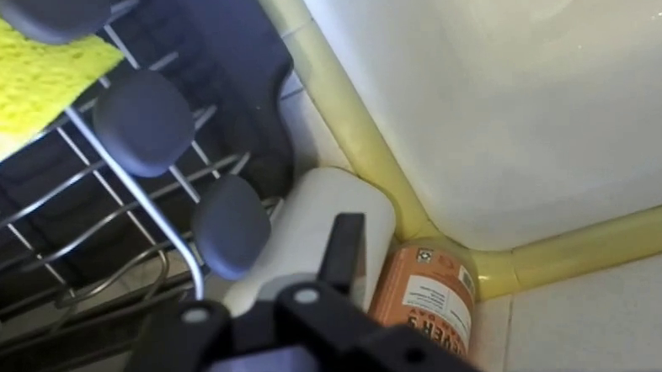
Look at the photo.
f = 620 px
What distance is there between the dish rack at pixel 146,121 and the orange bottle at pixel 429,294? Answer: 0.180 metres
Which is farther out, the orange bottle at pixel 429,294 or the dish rack at pixel 146,121? Answer: The orange bottle
Out of the spot at pixel 583,71 and the spot at pixel 265,262, which is closer in? Answer: The spot at pixel 265,262
From where this photo was taken, how far away is the spot at pixel 41,183? Answer: 0.414 metres
Which one's further back, the spot at pixel 580,370 or the spot at pixel 361,180? Answer: The spot at pixel 361,180
How far off is the spot at pixel 128,182 from whoever took this picture? Answer: 0.282 metres
